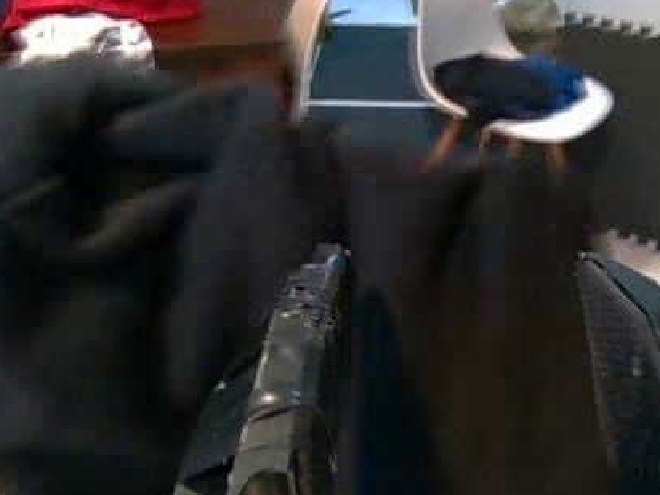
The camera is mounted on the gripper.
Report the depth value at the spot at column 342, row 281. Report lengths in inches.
3.7 inches.
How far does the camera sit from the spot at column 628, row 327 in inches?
3.3 inches.
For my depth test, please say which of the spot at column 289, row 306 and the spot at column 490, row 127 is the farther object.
The spot at column 490, row 127.
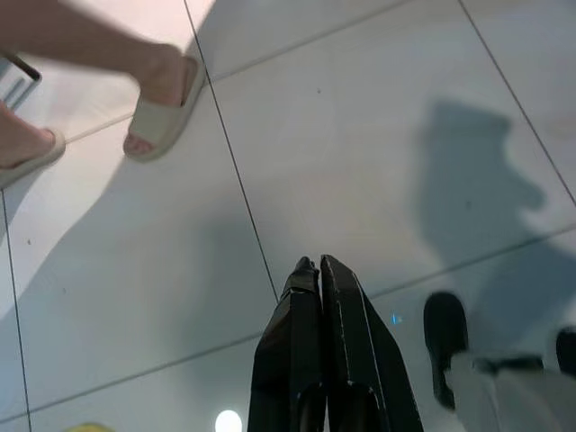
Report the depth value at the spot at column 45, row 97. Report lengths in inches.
33.8 inches.
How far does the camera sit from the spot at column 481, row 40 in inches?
27.6 inches.
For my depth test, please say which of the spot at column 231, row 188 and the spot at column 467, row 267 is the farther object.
The spot at column 231, row 188.
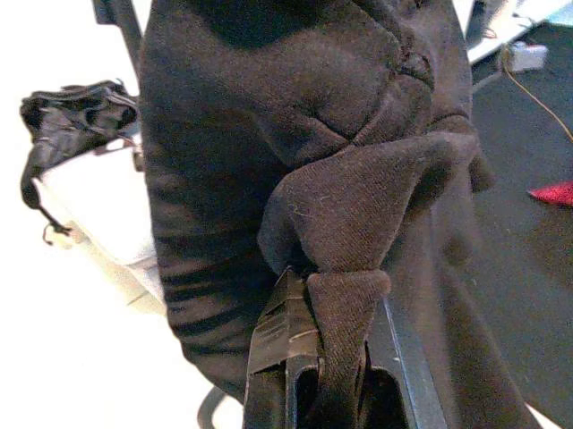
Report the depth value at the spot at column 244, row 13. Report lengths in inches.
3.1 inches.
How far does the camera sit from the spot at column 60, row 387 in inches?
31.4 inches.
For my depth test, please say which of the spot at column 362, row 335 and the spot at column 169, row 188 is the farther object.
The spot at column 169, row 188.
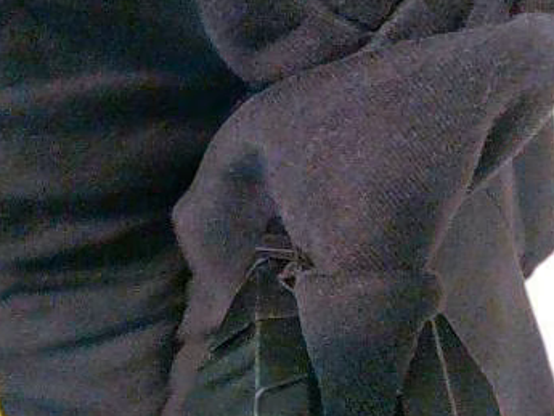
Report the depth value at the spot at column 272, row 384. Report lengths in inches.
2.7 inches.
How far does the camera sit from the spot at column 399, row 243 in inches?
2.7 inches.
